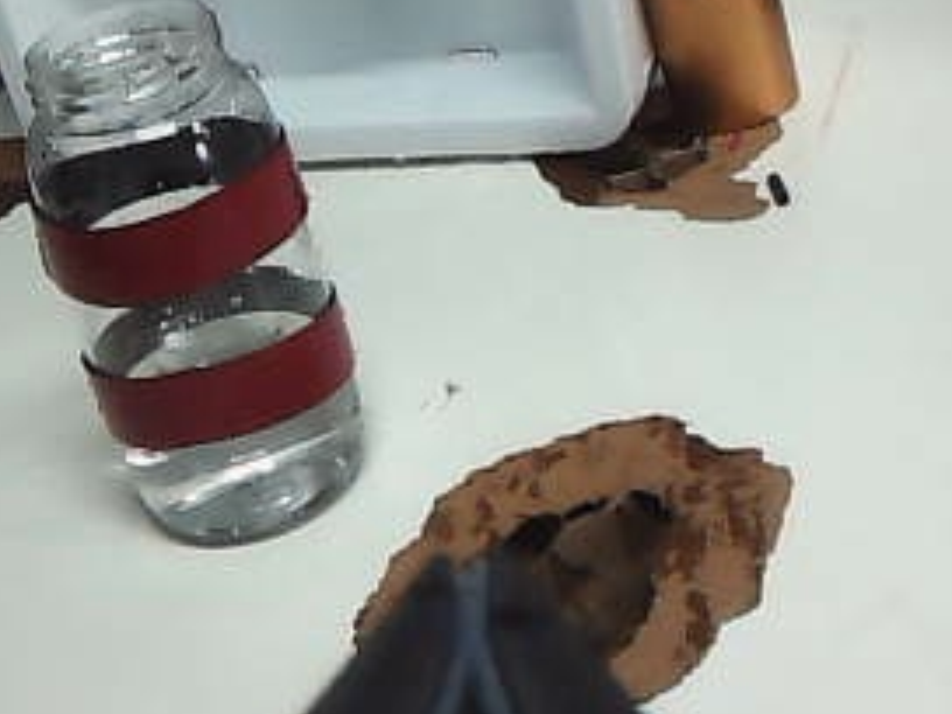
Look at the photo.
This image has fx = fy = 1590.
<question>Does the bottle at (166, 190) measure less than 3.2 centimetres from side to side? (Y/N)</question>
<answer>N.</answer>
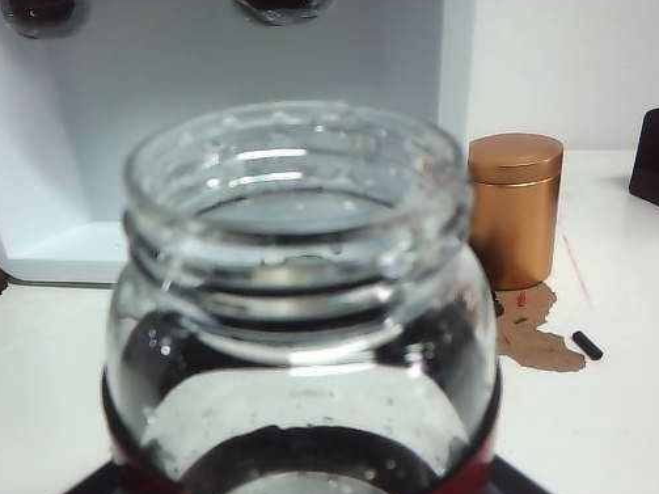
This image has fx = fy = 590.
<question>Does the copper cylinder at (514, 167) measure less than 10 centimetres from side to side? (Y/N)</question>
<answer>Y.</answer>
